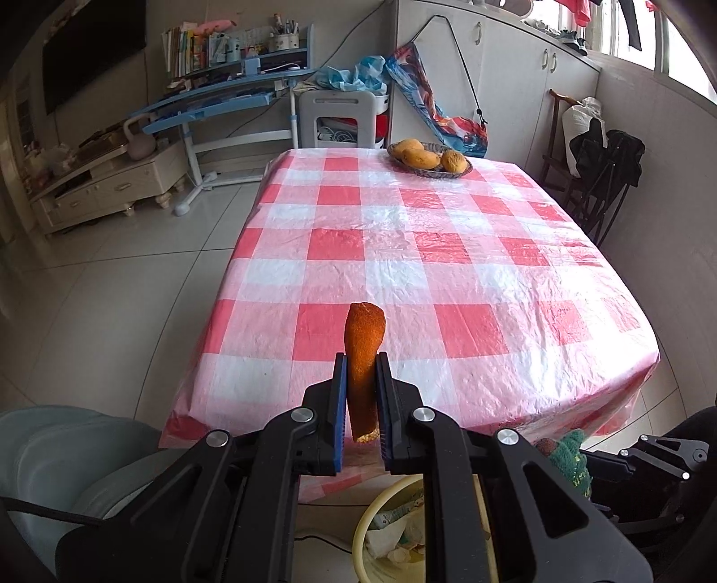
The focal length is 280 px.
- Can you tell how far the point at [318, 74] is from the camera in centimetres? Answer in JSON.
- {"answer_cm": 95.4}
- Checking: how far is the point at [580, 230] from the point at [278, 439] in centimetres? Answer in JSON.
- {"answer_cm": 48.3}
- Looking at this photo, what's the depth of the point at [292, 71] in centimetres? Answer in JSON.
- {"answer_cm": 71.2}
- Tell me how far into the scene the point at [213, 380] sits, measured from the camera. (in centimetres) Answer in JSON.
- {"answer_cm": 16.8}
